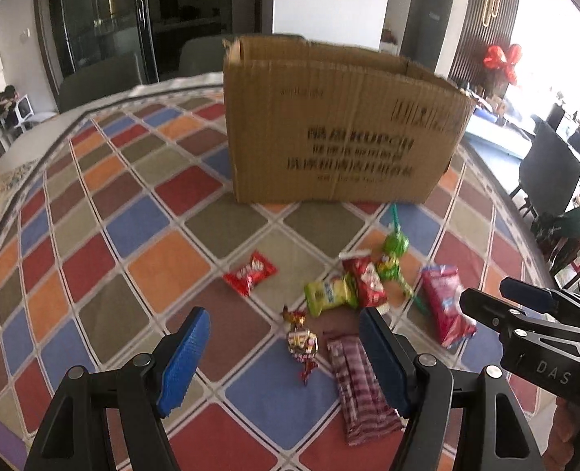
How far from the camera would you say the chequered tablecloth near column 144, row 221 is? 9.7 inches
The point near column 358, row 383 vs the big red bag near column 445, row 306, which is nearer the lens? the point near column 358, row 383
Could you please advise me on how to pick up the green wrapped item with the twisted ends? Please grip it gently around its thicker middle rather than by the thin twisted ends, so the wrapper doesn't tear.
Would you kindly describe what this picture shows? A black gripper is held over several small, colourful wrapped items, with a brown cardboard box behind them and dark chairs in the background.
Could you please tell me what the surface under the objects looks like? It is a table-like surface with a multicoloured checked pattern of diagonal squares.
